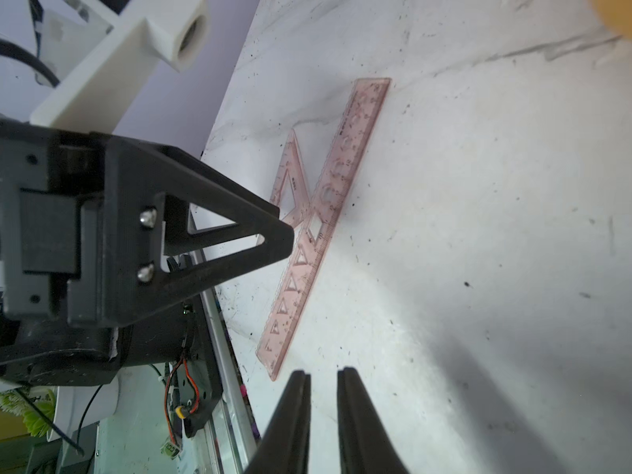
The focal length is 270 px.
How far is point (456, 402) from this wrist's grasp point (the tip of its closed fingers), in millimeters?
60

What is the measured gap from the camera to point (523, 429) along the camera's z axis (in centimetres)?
9.4

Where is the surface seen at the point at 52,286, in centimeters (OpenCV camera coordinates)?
(-10.1, 1.8, 10.4)

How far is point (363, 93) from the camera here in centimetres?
18.0

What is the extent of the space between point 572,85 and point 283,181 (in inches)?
7.33

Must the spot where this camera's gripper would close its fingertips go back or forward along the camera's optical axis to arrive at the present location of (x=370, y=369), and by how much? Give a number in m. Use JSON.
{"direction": "forward", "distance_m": 0.046}

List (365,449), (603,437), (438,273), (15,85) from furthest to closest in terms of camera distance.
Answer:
(15,85), (438,273), (603,437), (365,449)

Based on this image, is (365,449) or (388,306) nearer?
(365,449)

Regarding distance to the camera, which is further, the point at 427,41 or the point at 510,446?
the point at 427,41

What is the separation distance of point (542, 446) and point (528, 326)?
0.119ft

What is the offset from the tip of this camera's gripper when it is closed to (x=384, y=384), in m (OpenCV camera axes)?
(0.033, 0.020, 0.039)

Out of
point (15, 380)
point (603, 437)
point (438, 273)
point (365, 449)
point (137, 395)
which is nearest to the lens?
point (365, 449)

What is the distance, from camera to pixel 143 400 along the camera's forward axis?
0.412 m

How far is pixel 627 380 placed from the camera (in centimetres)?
7.8

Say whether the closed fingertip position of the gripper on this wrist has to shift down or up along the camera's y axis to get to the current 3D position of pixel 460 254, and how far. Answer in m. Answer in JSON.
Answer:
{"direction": "up", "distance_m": 0.042}

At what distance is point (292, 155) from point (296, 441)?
0.202 meters

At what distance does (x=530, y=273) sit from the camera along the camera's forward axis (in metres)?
0.099

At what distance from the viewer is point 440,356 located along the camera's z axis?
0.118 m

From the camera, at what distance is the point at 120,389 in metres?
0.528

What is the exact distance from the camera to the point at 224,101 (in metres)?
0.390

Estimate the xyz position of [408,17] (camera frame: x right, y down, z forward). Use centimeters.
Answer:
(5.8, -12.9, 16.4)

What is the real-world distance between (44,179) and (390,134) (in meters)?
0.160

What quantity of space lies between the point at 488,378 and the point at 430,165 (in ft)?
0.303

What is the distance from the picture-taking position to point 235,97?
1.190 feet

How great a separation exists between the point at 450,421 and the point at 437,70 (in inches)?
6.30

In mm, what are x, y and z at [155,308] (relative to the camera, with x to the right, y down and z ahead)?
(-69, 29, 117)
